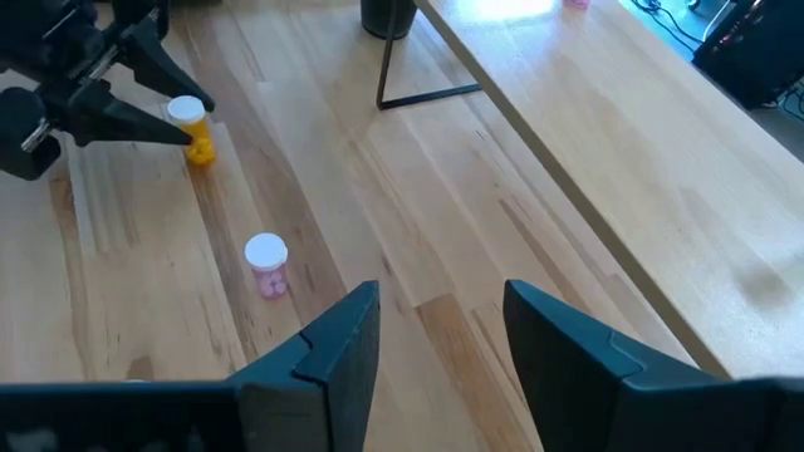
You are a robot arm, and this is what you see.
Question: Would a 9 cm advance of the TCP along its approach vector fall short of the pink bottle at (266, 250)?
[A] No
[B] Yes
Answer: [B]

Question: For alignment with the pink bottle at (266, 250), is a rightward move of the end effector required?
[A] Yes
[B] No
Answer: [B]

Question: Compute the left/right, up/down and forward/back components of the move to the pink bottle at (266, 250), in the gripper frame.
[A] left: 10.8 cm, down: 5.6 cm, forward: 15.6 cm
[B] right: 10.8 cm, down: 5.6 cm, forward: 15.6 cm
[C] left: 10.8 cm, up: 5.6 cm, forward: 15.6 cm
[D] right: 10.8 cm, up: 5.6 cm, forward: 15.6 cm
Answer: [A]

